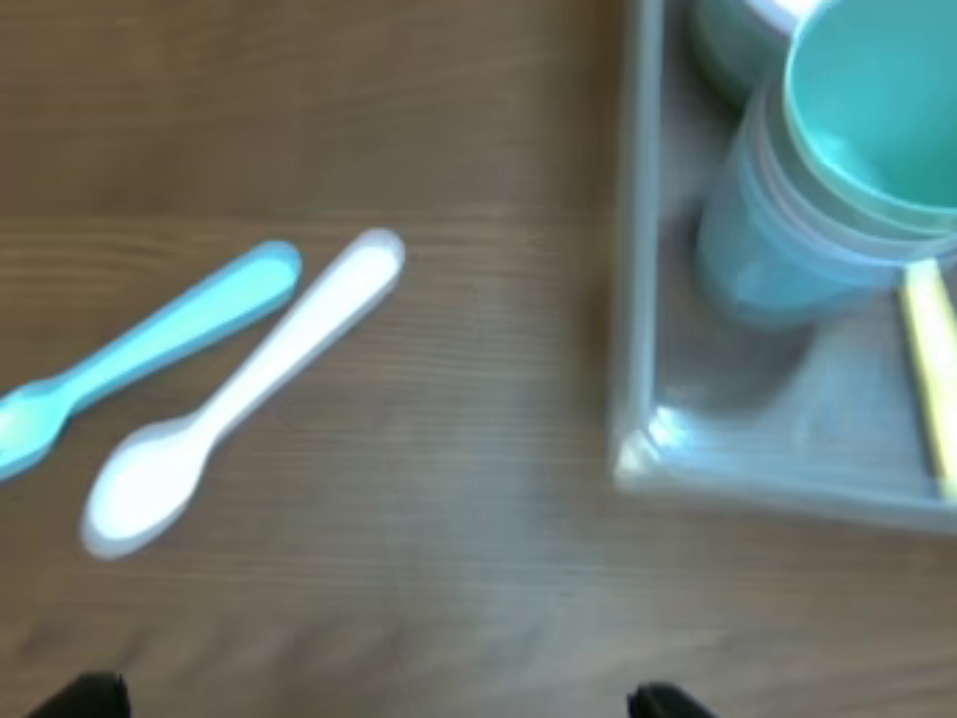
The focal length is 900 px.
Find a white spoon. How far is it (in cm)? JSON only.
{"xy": [145, 483], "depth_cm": 33.7}
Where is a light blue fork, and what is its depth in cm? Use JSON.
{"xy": [4, 439], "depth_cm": 34.2}
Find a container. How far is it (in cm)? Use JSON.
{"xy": [761, 414], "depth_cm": 33.8}
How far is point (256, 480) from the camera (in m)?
0.34
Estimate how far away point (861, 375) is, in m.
0.34
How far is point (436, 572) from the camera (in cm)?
33.0
